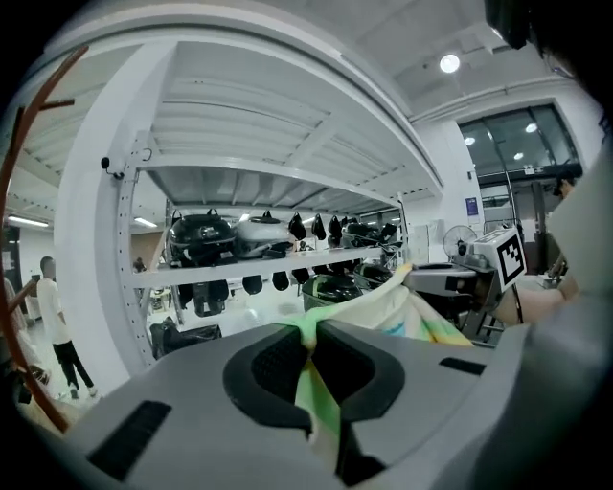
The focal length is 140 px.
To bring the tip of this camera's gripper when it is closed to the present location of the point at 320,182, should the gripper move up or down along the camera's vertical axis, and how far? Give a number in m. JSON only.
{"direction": "up", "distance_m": 0.402}

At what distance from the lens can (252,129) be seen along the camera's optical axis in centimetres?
138.4

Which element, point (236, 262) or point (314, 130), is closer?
point (236, 262)

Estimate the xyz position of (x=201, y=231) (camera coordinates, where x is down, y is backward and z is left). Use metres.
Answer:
(-0.061, -0.487, 0.394)

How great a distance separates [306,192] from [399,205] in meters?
1.028

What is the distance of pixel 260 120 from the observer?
126.0 centimetres

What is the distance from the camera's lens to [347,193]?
94.7cm

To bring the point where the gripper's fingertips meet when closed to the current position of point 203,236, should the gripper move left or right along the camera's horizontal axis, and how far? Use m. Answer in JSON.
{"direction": "left", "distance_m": 0.387}

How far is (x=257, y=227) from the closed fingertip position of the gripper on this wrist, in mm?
646

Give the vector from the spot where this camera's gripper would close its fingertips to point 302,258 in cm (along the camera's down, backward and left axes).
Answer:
(0.2, -55.5, 1.9)

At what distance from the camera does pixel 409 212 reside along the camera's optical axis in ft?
13.041

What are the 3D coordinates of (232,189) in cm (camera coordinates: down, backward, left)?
(-33.6, -77.3, 42.6)

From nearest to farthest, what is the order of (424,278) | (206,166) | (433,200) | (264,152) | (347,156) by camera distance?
(424,278) → (206,166) → (264,152) → (347,156) → (433,200)

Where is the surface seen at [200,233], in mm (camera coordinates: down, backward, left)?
(-53, -481, 394)

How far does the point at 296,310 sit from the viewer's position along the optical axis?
3.406 ft

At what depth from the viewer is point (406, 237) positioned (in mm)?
1354

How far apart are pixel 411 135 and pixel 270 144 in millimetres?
1992

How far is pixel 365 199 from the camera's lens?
1098 millimetres

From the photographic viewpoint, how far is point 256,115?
1.187 metres

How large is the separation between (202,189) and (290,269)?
26.58 inches

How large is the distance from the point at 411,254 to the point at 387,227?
3467 mm

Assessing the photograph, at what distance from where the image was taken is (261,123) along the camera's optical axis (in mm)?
1326

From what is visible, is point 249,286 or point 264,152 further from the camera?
point 264,152

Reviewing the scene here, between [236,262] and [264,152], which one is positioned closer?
[236,262]

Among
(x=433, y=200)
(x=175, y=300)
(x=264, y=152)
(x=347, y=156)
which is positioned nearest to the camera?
(x=175, y=300)

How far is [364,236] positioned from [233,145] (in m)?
1.969

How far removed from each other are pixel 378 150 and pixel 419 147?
693mm
